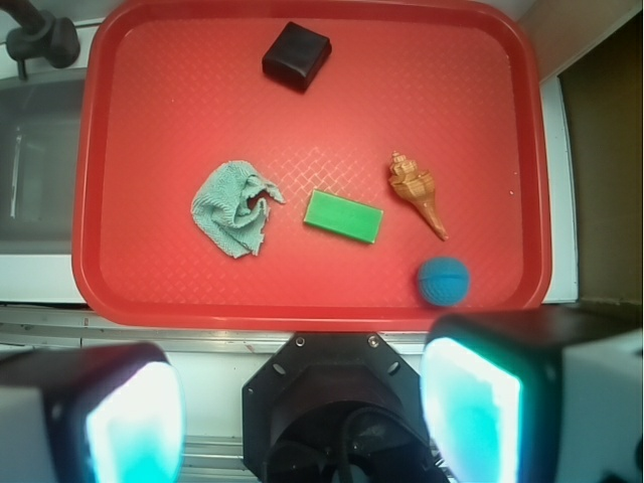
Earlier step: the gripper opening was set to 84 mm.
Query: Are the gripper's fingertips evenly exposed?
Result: No, they're glowing and overexposed
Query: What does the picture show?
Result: A red tray seen from above holds a black block, a crumpled cloth, a green block, a spiral shell and a blue ball, with a gripper at the bottom edge.
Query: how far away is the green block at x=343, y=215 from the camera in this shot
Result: About 0.273 metres from the camera.
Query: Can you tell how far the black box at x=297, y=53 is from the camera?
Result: Looks like 0.275 metres.
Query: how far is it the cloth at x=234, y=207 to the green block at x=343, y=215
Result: Just about 0.087 metres.
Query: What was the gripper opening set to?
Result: 84 mm
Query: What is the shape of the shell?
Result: Spiral, with a pointed end
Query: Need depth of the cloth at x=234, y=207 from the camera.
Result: About 0.256 metres.
